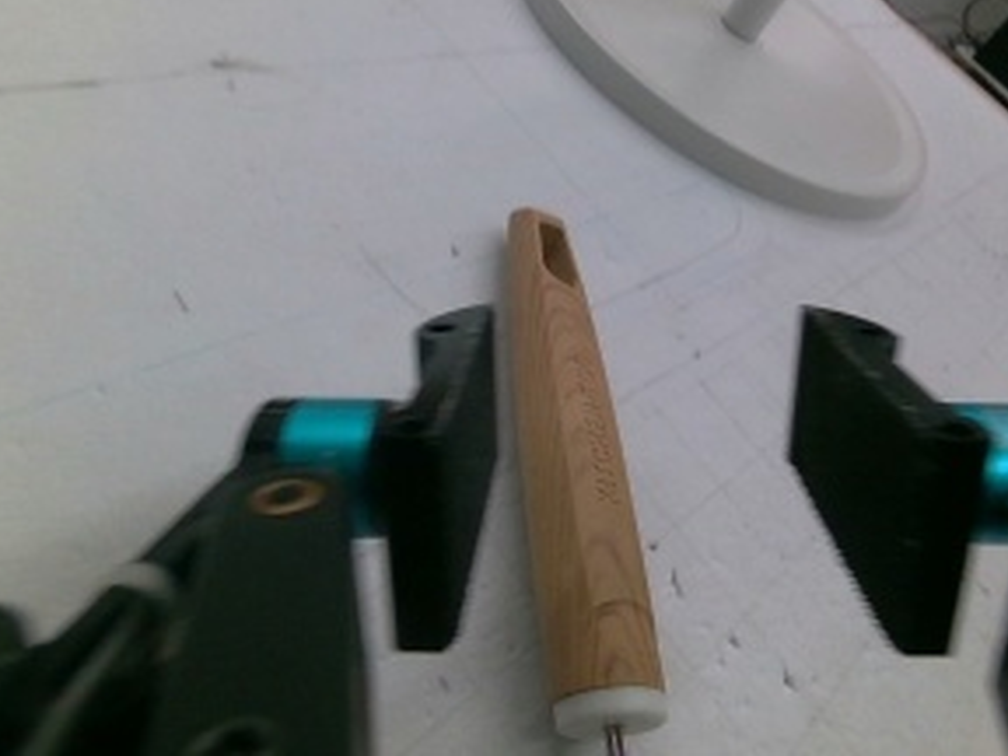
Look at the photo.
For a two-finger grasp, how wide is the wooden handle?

19 millimeters

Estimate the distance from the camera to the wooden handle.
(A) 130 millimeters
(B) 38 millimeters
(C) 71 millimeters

A

